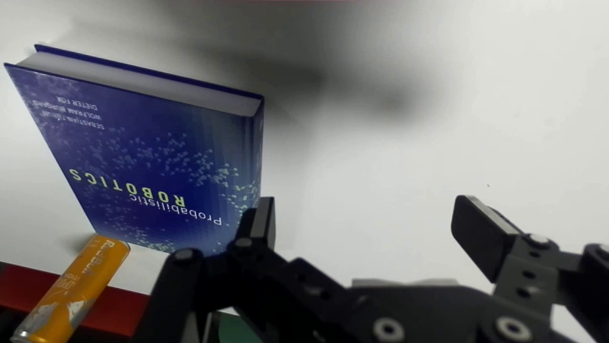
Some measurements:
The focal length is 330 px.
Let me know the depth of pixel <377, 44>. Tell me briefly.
0.217 meters or so.
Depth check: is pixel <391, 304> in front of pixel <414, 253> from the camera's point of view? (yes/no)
yes
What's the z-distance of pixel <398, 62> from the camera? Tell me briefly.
That's 0.221 meters.
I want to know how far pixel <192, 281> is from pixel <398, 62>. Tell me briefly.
It comes to 0.191 meters.
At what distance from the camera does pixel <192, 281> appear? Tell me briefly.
The camera is 0.096 meters from pixel <192, 281>.
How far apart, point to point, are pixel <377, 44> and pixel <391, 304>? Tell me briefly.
It's about 0.181 meters.
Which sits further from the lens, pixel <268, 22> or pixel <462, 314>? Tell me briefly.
Pixel <268, 22> is further.
